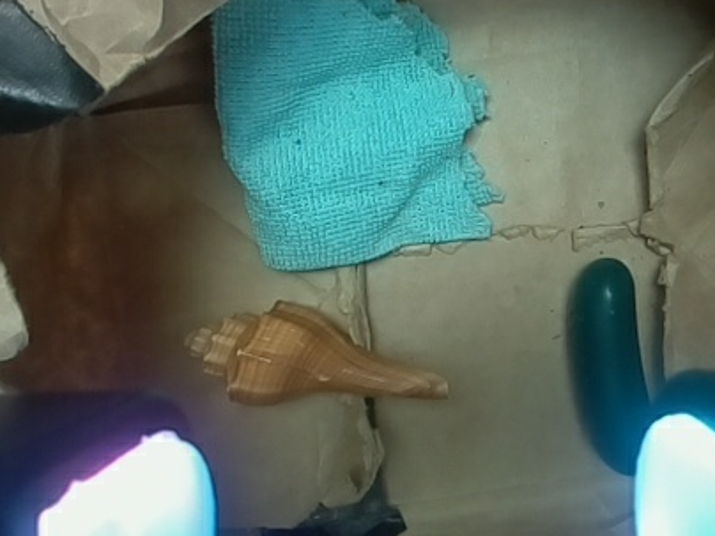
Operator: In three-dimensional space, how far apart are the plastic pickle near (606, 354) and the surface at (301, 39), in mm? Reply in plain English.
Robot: About 136 millimeters, straight-line.
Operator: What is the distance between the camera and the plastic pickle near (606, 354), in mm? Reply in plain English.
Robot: About 186 millimeters from the camera.
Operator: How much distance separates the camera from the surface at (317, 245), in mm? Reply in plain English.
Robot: Its depth is about 190 millimeters.
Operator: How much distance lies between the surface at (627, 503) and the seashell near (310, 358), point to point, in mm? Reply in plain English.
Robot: About 125 millimeters.
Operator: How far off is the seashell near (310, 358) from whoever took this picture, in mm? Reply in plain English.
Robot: About 185 millimeters from the camera.
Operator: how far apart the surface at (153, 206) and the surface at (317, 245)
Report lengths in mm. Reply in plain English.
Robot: That's roughly 64 millimeters.
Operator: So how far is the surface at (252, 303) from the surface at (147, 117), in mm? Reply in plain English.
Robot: Around 75 millimeters, point to point.
